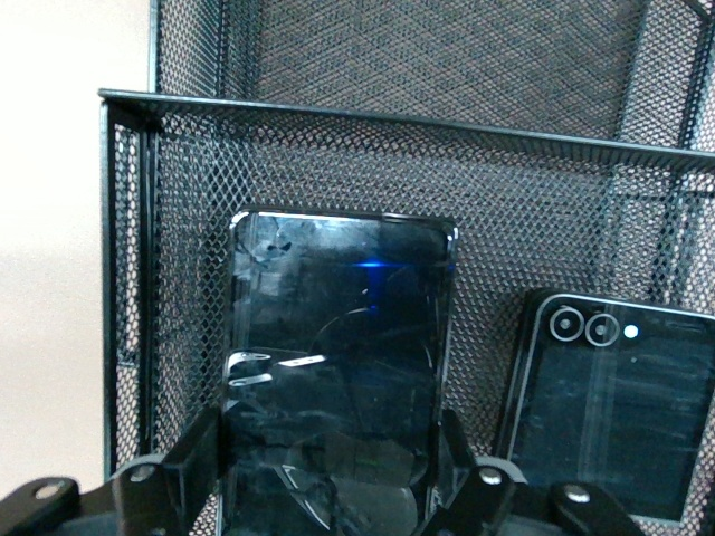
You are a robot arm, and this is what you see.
Prompt: Where along the depth axis is the spot at (x=343, y=63), counting from the camera (millimetres)? Use a full sentence.
Response: The distance between the lens and the spot at (x=343, y=63) is 269 mm.

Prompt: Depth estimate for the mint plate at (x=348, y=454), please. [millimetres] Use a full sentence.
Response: I'd need a view that shows the mint plate, and this one doesn't.

Prompt: Does the black phone at (x=336, y=381) fall at a range of less than 80 mm from the camera? Answer yes or no.
Response: no

